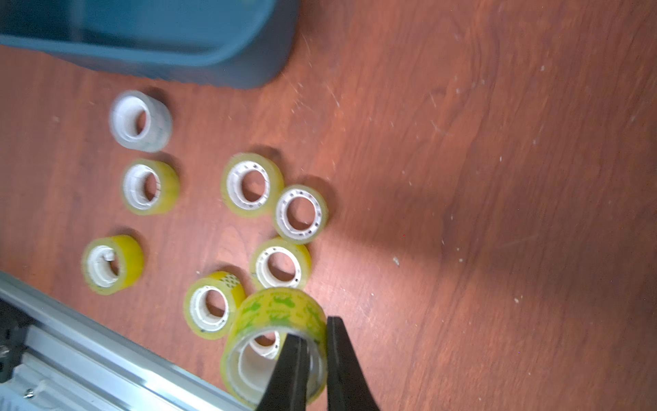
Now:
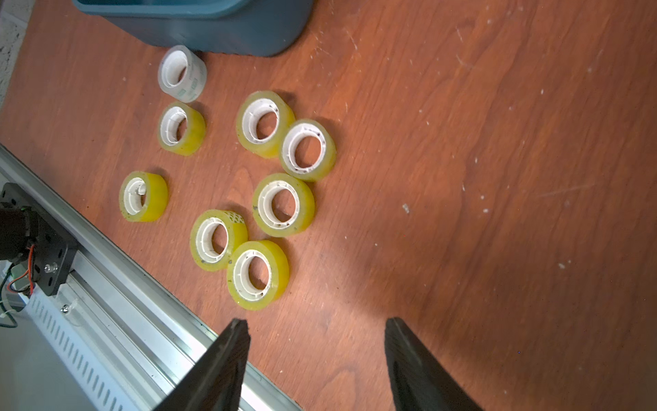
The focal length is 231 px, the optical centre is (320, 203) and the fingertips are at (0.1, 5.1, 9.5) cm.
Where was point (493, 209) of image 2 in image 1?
[466, 258]
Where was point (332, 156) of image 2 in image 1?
[325, 216]
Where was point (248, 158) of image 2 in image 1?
[235, 217]
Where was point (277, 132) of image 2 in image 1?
[269, 198]
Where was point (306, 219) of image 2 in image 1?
[306, 278]
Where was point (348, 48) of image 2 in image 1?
[330, 105]
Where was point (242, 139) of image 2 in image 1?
[229, 202]
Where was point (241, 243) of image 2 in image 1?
[240, 303]
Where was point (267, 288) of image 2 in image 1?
[277, 342]
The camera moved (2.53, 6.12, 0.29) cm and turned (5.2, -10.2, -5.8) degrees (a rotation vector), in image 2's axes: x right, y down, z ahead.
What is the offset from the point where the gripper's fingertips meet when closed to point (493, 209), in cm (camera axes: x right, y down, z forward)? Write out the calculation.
Match in image 1: (466, 258)
Lens distortion: small
Corrected for the turn = (466, 258) rotated by (-5.2, 10.2, 5.8) degrees = (529, 310)
Parallax in y = 310 - 209 = 101 px
Pixels from centre = 310 - 203 = 107 px
Depth = (focal length × move down - pixels from centre × move ahead) / parallax = (231 × 6.12 - 107 × 0.29) / 101 = (1413.72 - 31.03) / 101 = 1382.69 / 101 = 13.7 cm
Right of the camera = (x - centre x) × depth / focal length = (493 - 320) × 13.7 / 231 = 10.3 cm
Down from the camera = (y - centre y) × depth / focal length = (209 - 203) × 13.7 / 231 = 0.4 cm
From the fingertips = (right, down, depth) - fingertips = (10.3, 0.4, 13.7) - (0.1, 5.1, 9.5) = (10.2, -4.7, 4.2) cm
Is that point where the fingertips would close? no
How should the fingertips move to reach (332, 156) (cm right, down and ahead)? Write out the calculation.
Match in image 1: (325, 216)
Lens distortion: small
Corrected for the turn = (325, 216) rotated by (-5.2, 10.2, 5.8) degrees = (364, 240)
Parallax in y = 240 - 156 = 84 px
Pixels from centre = 240 - 203 = 37 px
Depth = (focal length × move down - pixels from centre × move ahead) / parallax = (231 × 6.12 - 37 × 0.29) / 84 = (1413.72 - 10.73) / 84 = 1402.99 / 84 = 16.7 cm
Right of the camera ≈ 0.9 cm
Down from the camera ≈ -3.1 cm
From the fingertips = (right, down, depth) - fingertips = (0.9, -3.1, 16.7) - (0.1, 5.1, 9.5) = (0.8, -8.2, 7.2) cm
Is that point where the fingertips would close? no
